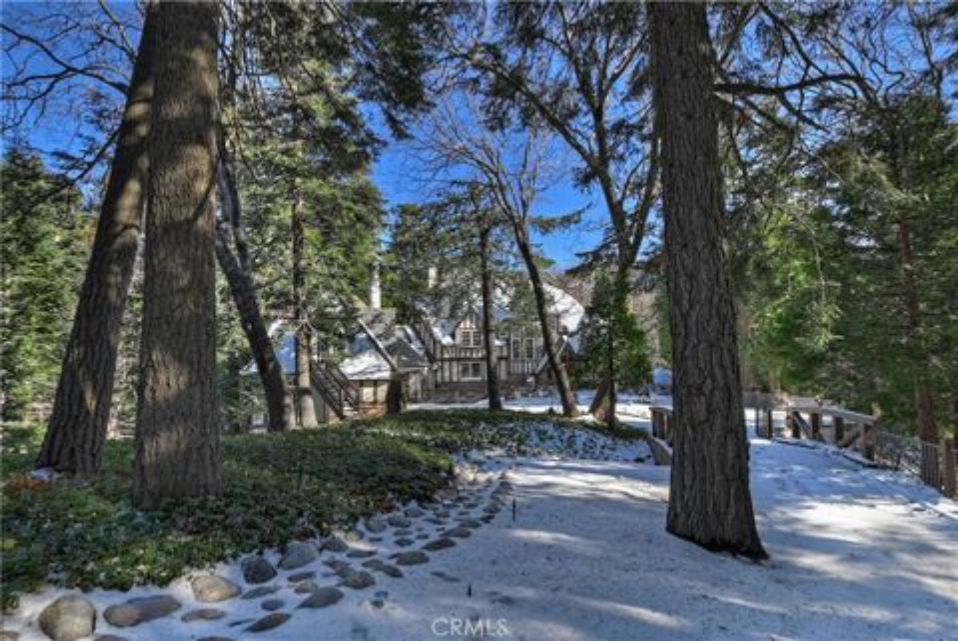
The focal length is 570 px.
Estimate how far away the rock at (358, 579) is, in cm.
310.9
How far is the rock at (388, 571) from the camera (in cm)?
333.6
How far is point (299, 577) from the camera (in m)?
3.219
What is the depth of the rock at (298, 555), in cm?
343.9
